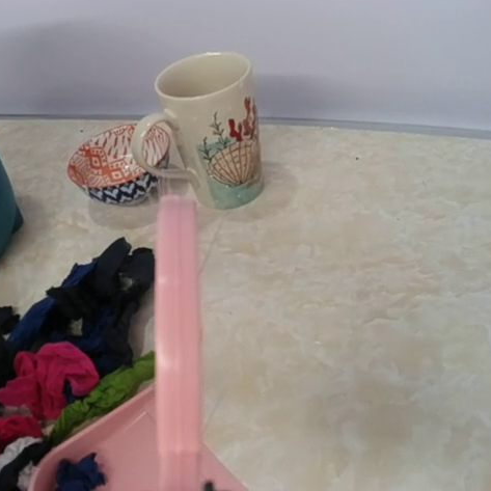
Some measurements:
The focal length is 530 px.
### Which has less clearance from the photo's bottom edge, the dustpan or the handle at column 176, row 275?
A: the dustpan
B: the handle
A

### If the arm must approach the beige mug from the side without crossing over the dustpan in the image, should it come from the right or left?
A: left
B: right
B

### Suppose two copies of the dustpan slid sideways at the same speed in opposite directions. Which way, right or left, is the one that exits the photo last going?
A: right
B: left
A

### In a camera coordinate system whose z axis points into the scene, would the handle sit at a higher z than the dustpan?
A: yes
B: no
B

